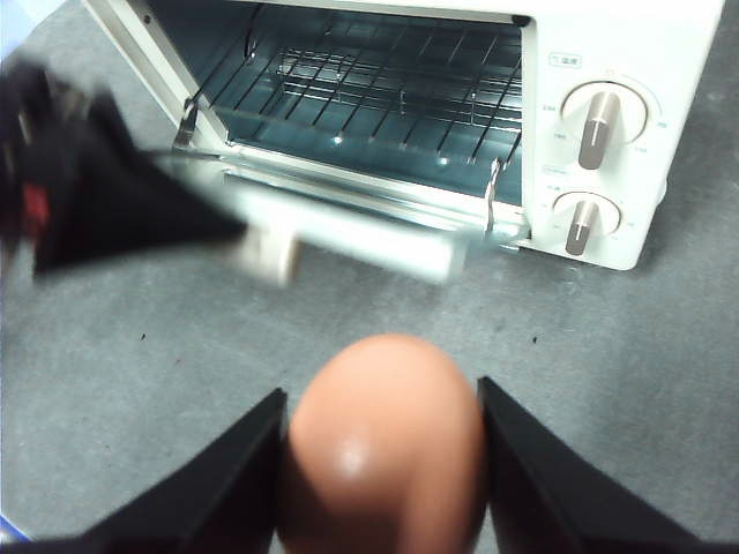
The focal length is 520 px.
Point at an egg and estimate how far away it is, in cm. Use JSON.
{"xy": [383, 468], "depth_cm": 9.1}
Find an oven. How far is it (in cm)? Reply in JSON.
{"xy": [404, 135], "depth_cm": 44.9}
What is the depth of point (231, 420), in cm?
36.7
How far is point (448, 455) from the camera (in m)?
0.094
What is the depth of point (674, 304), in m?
0.338
